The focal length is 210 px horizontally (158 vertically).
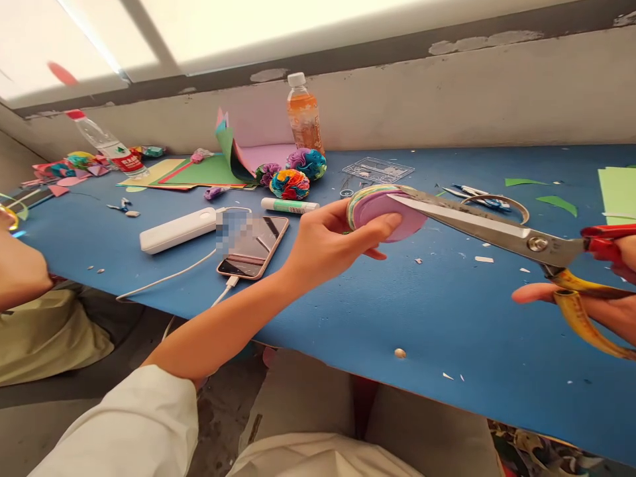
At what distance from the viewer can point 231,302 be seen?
19.6cm

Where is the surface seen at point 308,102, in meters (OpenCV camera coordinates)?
(-0.018, -0.342, 0.395)

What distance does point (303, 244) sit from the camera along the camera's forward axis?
0.172 metres

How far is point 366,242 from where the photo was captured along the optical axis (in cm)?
14.4

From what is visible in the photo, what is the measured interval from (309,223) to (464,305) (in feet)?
0.740

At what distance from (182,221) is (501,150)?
702mm

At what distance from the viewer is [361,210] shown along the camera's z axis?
0.151 meters

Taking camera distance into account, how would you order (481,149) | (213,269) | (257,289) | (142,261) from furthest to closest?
(481,149)
(142,261)
(213,269)
(257,289)

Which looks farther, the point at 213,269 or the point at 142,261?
the point at 142,261

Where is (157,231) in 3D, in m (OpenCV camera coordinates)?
(-0.298, -0.017, 0.369)

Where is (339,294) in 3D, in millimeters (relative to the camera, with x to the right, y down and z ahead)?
(28, 97, 277)

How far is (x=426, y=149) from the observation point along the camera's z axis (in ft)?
1.710

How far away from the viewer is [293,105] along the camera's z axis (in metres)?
0.398

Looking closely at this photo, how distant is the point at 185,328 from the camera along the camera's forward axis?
8.09 inches

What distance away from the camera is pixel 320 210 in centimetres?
17.5

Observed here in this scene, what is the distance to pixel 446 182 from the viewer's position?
1.357ft

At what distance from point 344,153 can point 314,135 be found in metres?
0.139

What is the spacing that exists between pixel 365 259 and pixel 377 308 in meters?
0.087

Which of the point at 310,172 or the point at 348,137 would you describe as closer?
the point at 310,172

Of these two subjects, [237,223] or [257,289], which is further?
[237,223]

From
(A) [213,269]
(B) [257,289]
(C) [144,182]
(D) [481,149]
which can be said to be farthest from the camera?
(C) [144,182]

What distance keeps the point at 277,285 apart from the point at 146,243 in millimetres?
331

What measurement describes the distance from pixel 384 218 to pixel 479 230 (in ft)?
0.196
